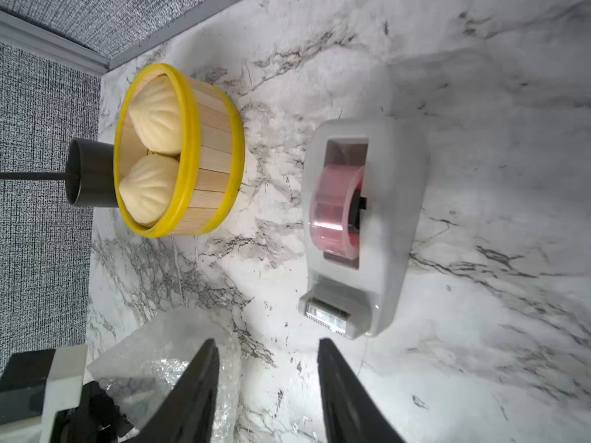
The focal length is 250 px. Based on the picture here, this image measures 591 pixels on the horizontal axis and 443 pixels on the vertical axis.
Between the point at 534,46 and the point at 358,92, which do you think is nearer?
the point at 534,46

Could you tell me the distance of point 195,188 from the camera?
0.690 feet

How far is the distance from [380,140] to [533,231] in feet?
0.276

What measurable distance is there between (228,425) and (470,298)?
23.6 centimetres

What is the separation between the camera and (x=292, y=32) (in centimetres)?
21.1

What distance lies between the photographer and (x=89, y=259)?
0.578 m

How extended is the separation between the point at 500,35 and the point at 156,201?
26.5cm

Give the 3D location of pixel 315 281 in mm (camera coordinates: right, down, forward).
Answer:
(12, 37, 170)

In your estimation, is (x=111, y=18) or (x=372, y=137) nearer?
(x=372, y=137)

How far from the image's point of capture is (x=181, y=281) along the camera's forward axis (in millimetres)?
311

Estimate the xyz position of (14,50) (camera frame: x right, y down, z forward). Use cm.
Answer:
(-54.8, -31.1, 42.0)

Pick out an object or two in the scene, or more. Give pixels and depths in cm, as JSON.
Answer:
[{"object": "tape holder", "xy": [353, 229], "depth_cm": 13.3}]

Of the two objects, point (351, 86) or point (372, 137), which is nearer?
point (372, 137)

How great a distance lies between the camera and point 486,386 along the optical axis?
0.472 ft

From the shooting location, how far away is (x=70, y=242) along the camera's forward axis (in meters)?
0.541

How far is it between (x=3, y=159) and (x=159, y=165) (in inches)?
19.38

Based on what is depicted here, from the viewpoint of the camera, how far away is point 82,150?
27.0cm

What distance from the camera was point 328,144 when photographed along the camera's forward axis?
0.141 m
